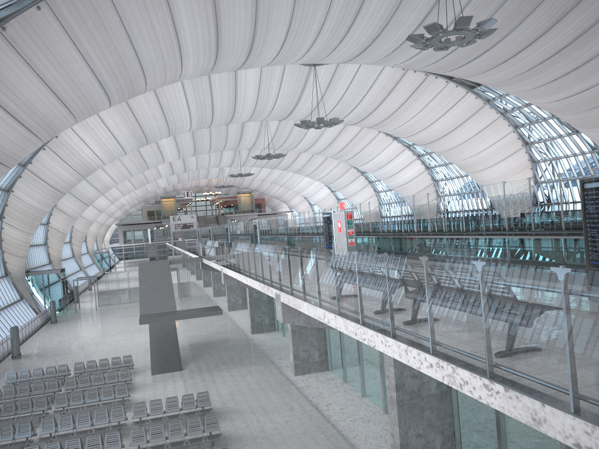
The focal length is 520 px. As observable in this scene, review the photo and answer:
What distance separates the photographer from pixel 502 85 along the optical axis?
3788 cm

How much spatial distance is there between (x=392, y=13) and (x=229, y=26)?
904cm

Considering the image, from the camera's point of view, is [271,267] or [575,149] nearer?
[271,267]

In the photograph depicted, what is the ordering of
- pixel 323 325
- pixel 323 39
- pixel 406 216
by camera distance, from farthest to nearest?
1. pixel 323 39
2. pixel 406 216
3. pixel 323 325

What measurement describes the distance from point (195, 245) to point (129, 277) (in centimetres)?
1788

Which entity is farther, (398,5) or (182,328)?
(182,328)

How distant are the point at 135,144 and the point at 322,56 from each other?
20.2m

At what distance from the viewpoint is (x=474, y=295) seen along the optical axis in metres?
4.74

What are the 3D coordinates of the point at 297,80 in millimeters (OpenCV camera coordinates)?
(-172, -12110, 43567)

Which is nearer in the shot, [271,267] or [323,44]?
[271,267]

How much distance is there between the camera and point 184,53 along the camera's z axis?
88.2 feet

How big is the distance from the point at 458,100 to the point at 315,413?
37.6 meters

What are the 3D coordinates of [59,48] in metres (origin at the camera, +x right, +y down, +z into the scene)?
(-10.42, -7.66, 22.52)

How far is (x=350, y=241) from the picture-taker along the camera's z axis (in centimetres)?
1730

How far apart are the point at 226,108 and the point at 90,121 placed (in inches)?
444

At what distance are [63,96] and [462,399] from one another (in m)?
22.2

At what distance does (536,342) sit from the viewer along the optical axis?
4.02 meters

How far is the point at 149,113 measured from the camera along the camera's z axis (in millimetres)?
41513

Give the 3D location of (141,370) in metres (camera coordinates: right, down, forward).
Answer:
(-7.70, 7.10, 25.24)

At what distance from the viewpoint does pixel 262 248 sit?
44.7 ft

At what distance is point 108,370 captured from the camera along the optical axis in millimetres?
24038

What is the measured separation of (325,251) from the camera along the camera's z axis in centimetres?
870

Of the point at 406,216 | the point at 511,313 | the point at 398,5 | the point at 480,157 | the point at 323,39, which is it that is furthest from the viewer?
the point at 480,157
